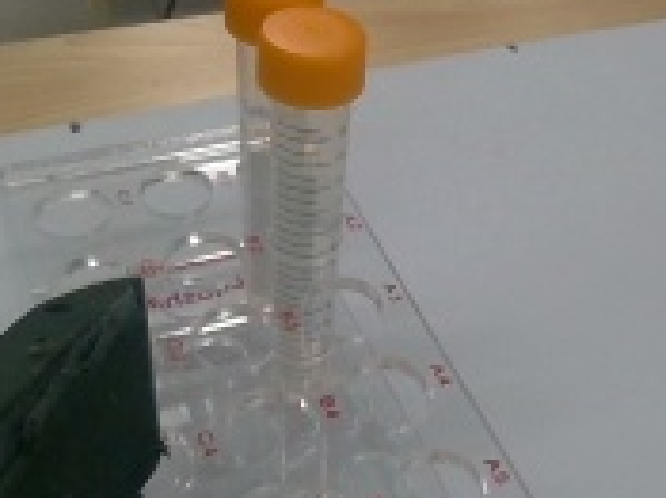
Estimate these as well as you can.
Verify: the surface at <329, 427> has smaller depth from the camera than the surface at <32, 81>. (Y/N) Y
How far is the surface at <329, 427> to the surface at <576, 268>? 16.1 centimeters
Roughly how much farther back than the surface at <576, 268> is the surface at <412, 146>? 4.7 centimeters
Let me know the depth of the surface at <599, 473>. 22.9 centimeters
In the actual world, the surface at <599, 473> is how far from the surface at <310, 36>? 14.9 centimeters
